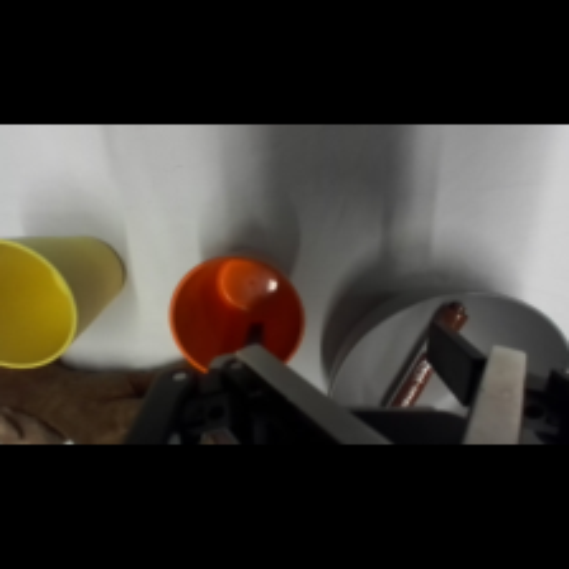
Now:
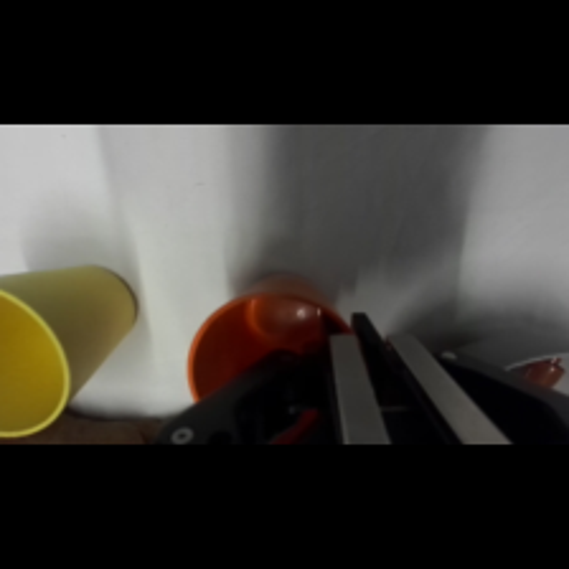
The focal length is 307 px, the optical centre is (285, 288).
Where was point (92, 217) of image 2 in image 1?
[86, 195]
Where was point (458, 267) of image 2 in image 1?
[385, 239]
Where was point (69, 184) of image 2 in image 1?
[66, 166]
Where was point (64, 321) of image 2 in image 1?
[71, 272]
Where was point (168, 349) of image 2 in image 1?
[152, 309]
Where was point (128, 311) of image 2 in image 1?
[117, 274]
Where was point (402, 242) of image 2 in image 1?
[341, 218]
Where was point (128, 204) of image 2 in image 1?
[117, 184]
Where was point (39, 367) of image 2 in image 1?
[42, 320]
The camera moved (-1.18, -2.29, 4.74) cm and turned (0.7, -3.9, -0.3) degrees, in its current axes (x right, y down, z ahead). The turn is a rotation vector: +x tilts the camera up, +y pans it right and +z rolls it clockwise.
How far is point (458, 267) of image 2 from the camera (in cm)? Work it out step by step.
Same point in image 1: (385, 239)
Lens distortion: small
Corrected for the turn = (385, 239) rotated by (-0.7, 3.9, 0.3) degrees = (409, 242)
Shift in x = 409 − 458 = -49 px
Pixels from centre = 409 − 285 = 124 px
Depth = (focal length × move right − pixels from centre × move ahead) ÷ shift = (307 × (-1.18) − 124 × 4.74) ÷ (-49) = (-362.26 − 587.76) ÷ (-49) = -950.02 ÷ (-49) = 19.4 cm
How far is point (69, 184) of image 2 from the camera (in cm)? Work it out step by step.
Same point in image 1: (66, 166)
Lens distortion: small
Corrected for the turn = (66, 166) rotated by (-0.7, 3.9, 0.3) degrees = (98, 175)
Shift in x = 98 − 69 = 29 px
Pixels from centre = 98 − 285 = -187 px
Depth = (focal length × move right − pixels from centre × move ahead) ÷ shift = (307 × (-1.18) − (-187) × 4.74) ÷ 29 = (-362.26 − (-886.38)) ÷ 29 = 524.12 ÷ 29 = 18.1 cm
